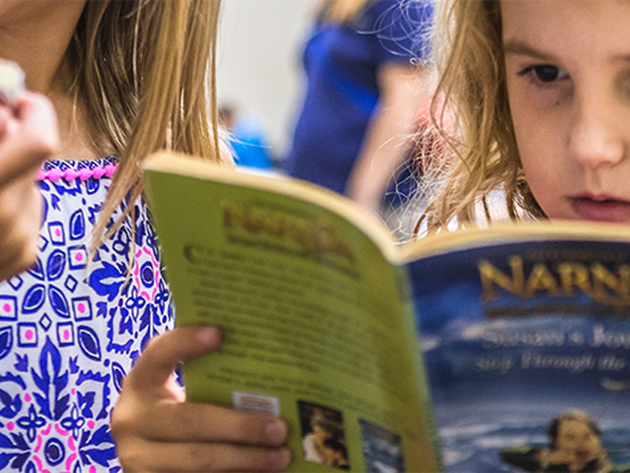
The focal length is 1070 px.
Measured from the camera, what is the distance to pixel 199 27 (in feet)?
3.50

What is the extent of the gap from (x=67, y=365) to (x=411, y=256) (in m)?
0.55

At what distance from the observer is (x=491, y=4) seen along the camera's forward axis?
1020 millimetres

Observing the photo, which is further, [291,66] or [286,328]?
[291,66]

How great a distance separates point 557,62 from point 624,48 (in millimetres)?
56

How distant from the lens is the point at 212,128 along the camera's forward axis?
1097 mm

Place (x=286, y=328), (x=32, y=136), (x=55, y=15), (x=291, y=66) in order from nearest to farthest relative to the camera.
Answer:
(x=32, y=136)
(x=286, y=328)
(x=55, y=15)
(x=291, y=66)

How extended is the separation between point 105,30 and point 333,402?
24.1 inches

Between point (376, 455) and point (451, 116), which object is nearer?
point (376, 455)

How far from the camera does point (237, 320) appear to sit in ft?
2.19

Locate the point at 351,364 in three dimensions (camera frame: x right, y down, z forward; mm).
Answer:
(21, 75, 625)

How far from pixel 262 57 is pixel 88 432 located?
19.7 ft

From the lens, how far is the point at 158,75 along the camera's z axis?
1035 millimetres

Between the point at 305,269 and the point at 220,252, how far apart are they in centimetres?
6

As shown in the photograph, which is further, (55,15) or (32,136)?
(55,15)

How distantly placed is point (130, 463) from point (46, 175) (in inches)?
15.5

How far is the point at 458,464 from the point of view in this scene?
604 millimetres

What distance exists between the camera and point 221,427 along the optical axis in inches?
27.1

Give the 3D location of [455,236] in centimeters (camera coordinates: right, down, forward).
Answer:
(7, 0, 56)

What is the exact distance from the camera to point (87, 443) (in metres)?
1.01

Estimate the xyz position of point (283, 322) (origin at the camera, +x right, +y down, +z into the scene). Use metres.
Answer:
(-0.02, 0.05, 0.64)

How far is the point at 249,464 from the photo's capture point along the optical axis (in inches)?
26.9

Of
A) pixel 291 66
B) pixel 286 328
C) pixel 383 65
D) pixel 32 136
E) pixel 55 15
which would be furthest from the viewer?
pixel 291 66
